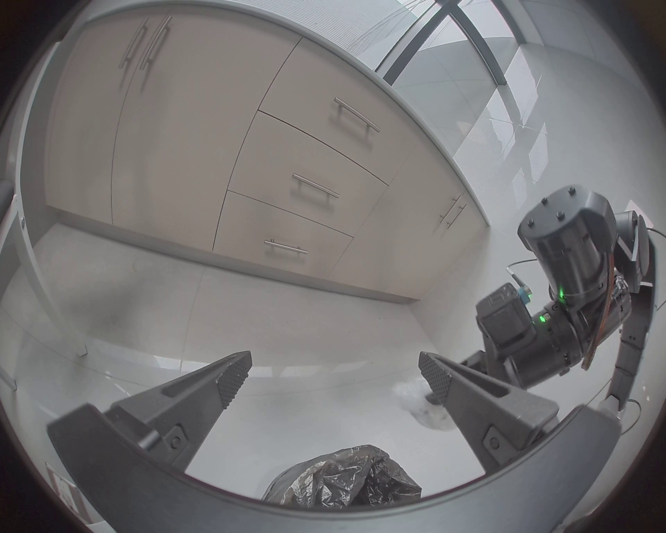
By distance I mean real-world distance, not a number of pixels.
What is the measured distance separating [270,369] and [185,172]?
0.595 m

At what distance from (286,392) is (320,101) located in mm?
776

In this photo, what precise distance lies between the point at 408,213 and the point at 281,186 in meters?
0.482

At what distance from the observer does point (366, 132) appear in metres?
0.428

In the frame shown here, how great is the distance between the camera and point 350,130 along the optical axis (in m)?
0.415

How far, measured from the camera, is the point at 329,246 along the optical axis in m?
0.658

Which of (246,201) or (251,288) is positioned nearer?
(246,201)

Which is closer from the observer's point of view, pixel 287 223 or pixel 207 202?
pixel 207 202

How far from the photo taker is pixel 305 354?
56.3 centimetres

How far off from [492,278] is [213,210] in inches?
52.08

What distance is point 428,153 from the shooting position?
51.2cm

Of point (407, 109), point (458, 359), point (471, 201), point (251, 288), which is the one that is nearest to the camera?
point (407, 109)

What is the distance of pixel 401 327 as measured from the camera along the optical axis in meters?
0.992

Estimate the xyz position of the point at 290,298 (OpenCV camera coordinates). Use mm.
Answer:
(-179, 133, 730)

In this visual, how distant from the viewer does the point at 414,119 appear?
41.8 centimetres

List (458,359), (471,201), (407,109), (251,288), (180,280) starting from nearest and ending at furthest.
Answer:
1. (407,109)
2. (180,280)
3. (251,288)
4. (471,201)
5. (458,359)

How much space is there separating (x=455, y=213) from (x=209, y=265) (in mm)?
1101

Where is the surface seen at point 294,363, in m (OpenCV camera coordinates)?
(-0.122, 0.304, 0.518)

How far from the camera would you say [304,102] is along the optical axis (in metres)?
0.339

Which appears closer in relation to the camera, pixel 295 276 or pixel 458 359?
pixel 295 276

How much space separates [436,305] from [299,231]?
3.329 feet

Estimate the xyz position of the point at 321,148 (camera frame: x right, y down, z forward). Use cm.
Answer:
(-3.2, -32.0, 42.9)

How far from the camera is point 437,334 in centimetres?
102.4
